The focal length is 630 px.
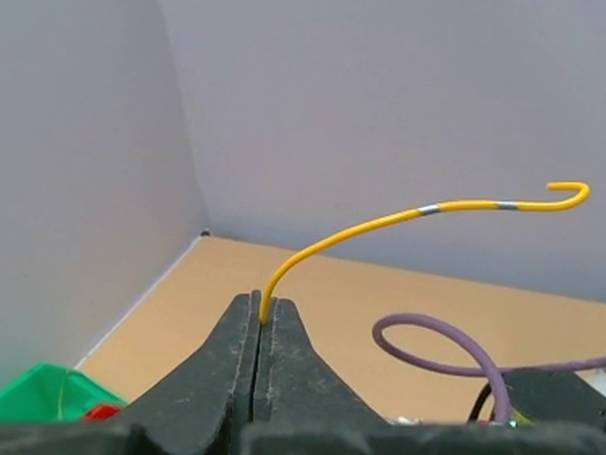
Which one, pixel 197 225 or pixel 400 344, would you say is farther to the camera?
pixel 197 225

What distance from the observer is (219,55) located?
930 mm

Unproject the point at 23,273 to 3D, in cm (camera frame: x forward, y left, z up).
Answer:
(76.3, 34.3, -5.7)

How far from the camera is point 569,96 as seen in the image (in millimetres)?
759

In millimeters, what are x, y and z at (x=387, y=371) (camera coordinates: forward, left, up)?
(803, -107, -184)

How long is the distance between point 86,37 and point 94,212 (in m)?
0.229

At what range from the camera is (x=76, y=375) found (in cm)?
78.6

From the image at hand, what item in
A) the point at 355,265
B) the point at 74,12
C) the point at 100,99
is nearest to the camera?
the point at 74,12

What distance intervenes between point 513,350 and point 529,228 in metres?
0.172

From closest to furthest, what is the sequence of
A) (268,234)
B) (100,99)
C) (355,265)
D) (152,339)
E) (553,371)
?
(553,371), (100,99), (152,339), (355,265), (268,234)

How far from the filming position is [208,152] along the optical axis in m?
1.040

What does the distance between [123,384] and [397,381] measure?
0.360 meters

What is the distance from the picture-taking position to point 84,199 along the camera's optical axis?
0.842 m

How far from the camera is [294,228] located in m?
1.047

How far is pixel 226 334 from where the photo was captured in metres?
0.115

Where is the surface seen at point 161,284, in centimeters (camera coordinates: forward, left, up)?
(101.1, 22.8, -9.3)

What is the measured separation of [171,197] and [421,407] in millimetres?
521

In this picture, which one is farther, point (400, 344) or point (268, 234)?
point (268, 234)

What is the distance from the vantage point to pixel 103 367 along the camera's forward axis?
0.864m

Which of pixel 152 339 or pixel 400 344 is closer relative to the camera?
pixel 400 344

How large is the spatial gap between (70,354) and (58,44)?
0.410m

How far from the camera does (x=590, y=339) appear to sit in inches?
31.98

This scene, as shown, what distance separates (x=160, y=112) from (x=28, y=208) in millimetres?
280
